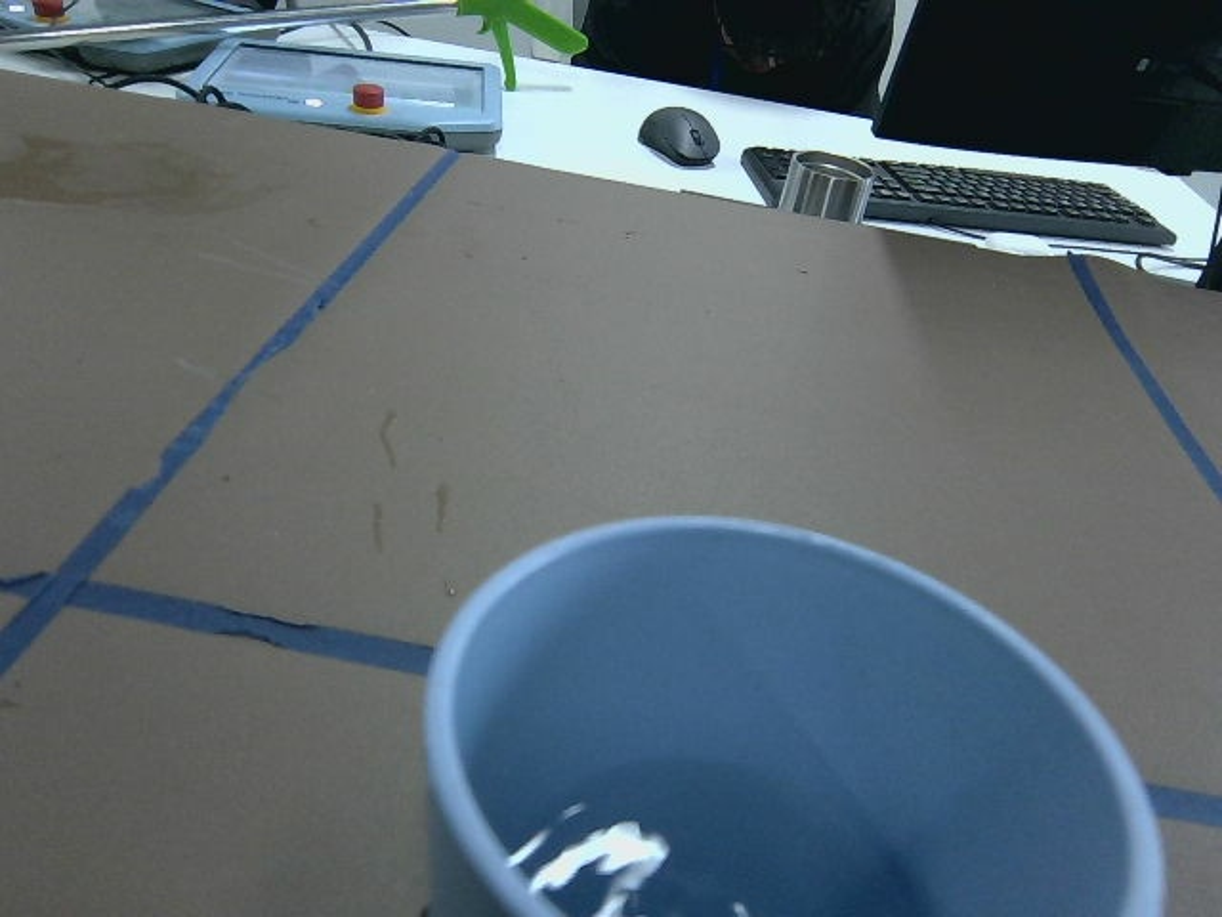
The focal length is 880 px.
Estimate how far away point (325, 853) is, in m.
0.226
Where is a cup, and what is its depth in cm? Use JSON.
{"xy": [825, 186], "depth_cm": 65.1}
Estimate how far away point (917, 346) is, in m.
0.507
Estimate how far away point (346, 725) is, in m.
0.258
